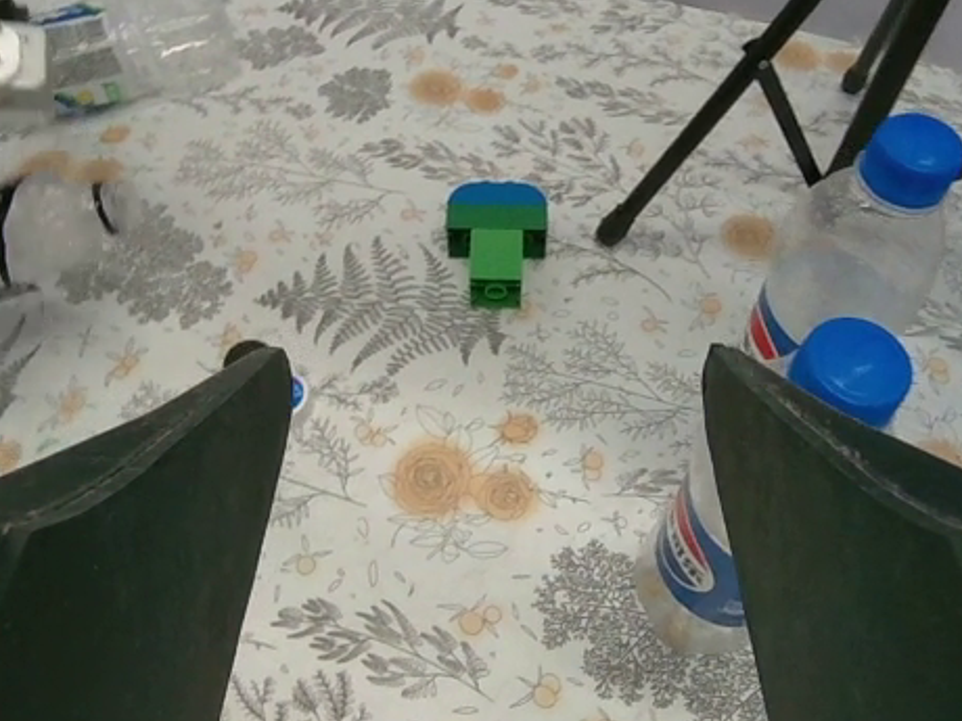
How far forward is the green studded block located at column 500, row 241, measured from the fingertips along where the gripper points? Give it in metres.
Approx. 0.252 m.
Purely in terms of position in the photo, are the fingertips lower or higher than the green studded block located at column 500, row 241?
Lower.
